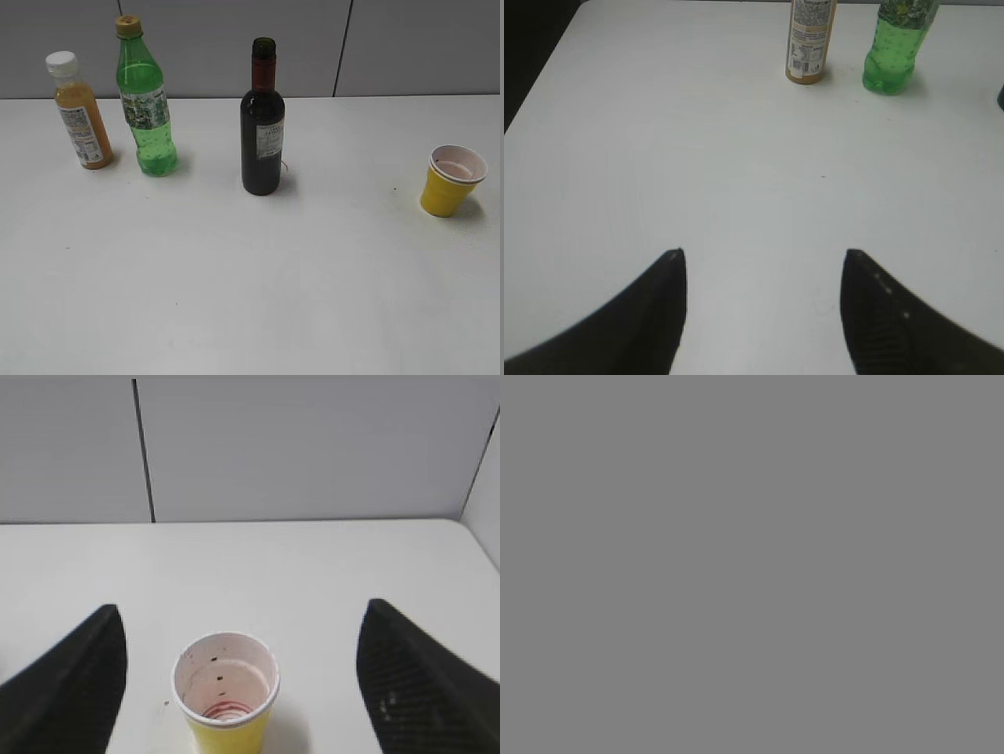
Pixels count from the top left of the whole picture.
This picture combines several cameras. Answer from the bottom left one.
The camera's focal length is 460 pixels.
- more remote of the spot at [184, 500] and the cup seen at [225, 709]: spot at [184, 500]
- farther of the spot at [392, 616] and the spot at [313, 543]: spot at [313, 543]
- the spot at [352, 398] camera distance (mm): 476
- real distance the spot at [392, 616] to the cup seen at [225, 709] (mm): 275
- far object the spot at [99, 747] vs the spot at [250, 573]: spot at [250, 573]
